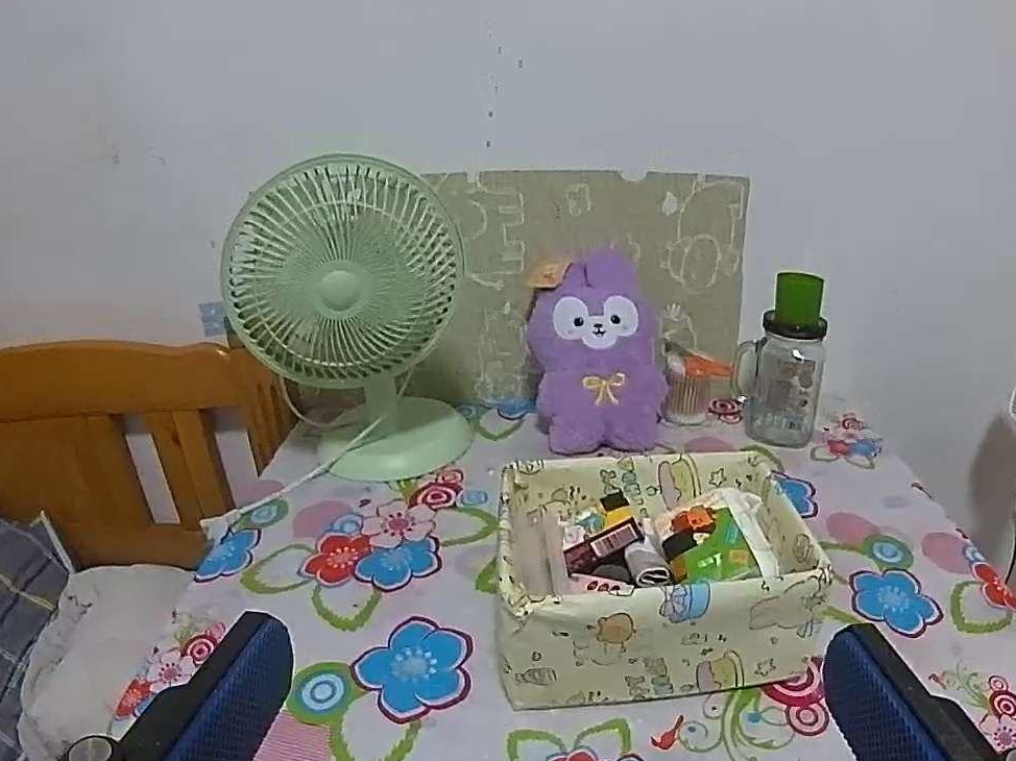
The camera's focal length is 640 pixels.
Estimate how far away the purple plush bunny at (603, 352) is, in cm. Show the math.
True span ≈ 12.8 cm
Opposite edges: (540, 362), (656, 345)
Span in the image = √((656 - 540)² + (362 - 345)²) = 117 px
Distance = focal length × true span / span in the image = 640 × 12.8 / 117 = 70.0 cm
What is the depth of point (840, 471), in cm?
64.1
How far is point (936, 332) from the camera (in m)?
0.78
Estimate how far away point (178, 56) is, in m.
0.58
